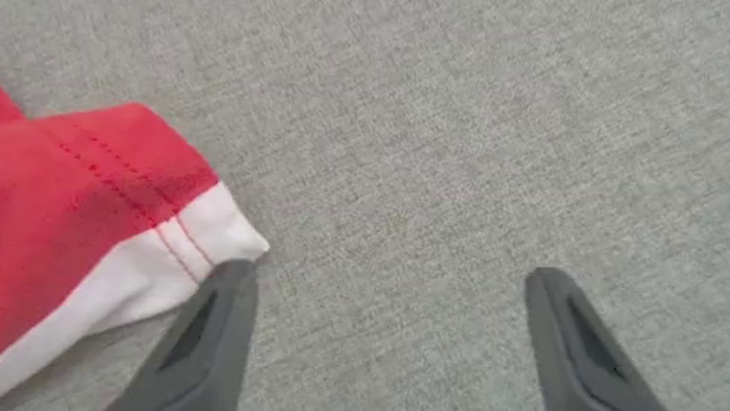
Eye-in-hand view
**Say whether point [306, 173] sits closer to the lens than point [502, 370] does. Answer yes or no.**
No.

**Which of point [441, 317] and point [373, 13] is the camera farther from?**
Point [373, 13].

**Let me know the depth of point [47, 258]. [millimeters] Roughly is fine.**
Approx. 145 millimeters.

